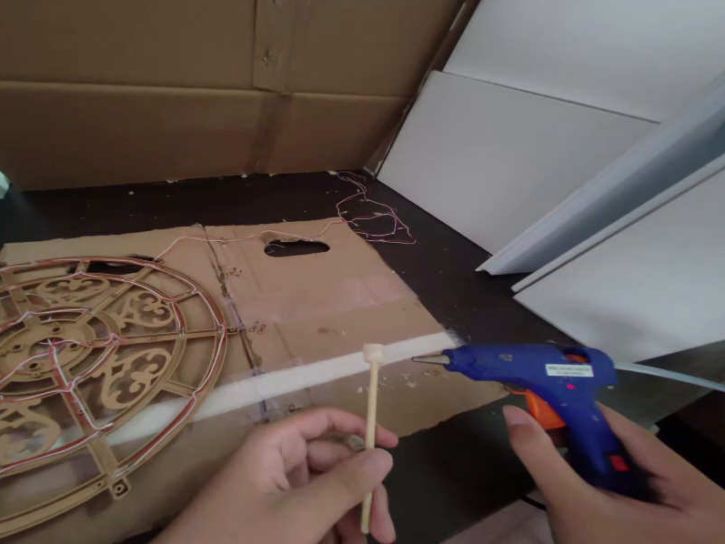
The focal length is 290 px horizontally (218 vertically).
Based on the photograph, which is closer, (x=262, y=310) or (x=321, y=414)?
(x=321, y=414)

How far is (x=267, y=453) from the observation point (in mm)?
141

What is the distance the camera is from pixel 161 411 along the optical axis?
0.578 feet

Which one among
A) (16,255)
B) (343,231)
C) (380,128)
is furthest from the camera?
(380,128)

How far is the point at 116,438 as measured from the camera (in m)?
0.153

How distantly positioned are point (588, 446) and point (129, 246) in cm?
43.7

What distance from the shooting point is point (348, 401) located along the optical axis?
22.4cm

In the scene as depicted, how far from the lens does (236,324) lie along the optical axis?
244 millimetres

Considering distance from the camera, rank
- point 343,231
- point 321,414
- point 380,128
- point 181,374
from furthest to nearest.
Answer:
point 380,128 → point 343,231 → point 181,374 → point 321,414

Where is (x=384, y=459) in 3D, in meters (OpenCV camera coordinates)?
(0.010, 0.134, 0.161)

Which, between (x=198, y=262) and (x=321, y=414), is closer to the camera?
(x=321, y=414)

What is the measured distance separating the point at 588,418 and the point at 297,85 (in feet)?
1.725

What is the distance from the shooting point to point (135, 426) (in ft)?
0.535

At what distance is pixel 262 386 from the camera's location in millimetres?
210

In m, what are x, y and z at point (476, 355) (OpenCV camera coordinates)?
(0.070, 0.073, 0.211)

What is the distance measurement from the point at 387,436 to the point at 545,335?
276 mm

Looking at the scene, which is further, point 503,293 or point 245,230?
point 503,293

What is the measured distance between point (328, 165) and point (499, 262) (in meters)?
0.401

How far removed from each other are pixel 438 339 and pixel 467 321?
0.192 feet

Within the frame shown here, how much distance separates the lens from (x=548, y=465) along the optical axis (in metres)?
0.195

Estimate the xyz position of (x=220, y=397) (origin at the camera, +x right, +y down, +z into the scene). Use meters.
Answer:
(-0.105, 0.125, 0.196)

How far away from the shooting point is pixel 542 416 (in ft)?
0.713

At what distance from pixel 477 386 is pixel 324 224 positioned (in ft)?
1.003
